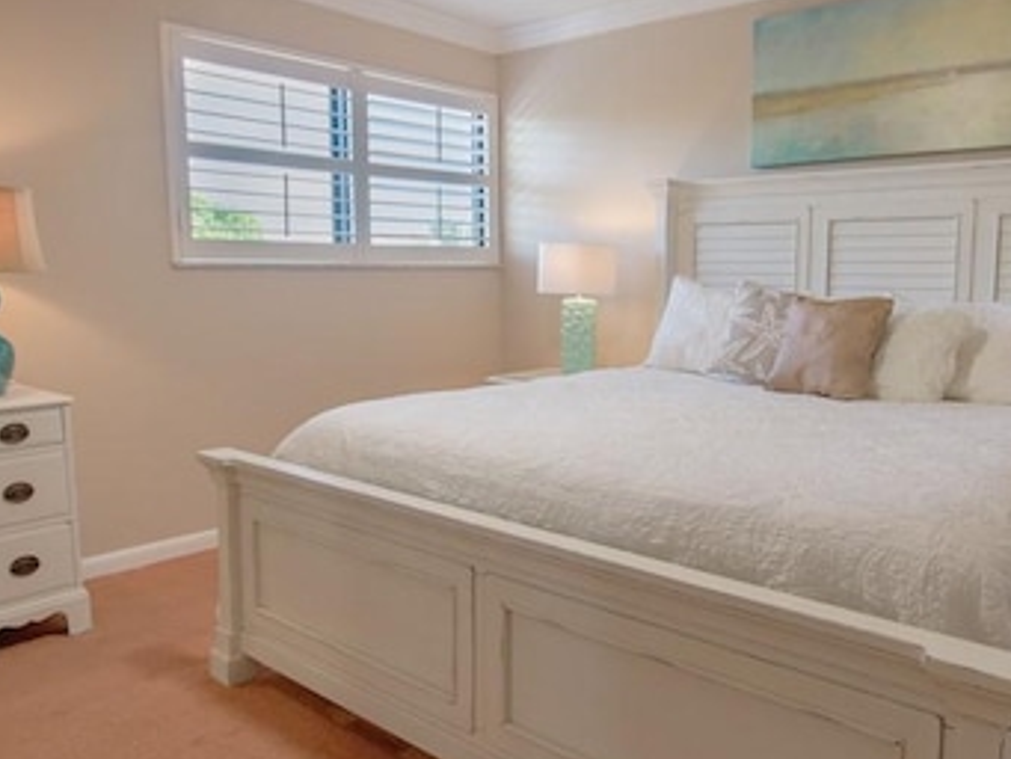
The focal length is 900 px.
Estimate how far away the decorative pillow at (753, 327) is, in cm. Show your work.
Opposite edges: (770, 287), (739, 379)
Physical size ≈ 33.7 cm
Size in the image = √((770 − 739)² + (379 − 287)²) = 97 px
Distance from the camera = focal length × physical size / size in the image = 900 × 33.7 / 97 = 312.7 cm
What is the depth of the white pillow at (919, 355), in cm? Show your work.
Opposite edges: (880, 347), (973, 347)
Physical size ≈ 29.2 cm
Size in the image = 973 − 880 = 93 px
Distance from the camera = focal length × physical size / size in the image = 900 × 29.2 / 93 = 282.6 cm
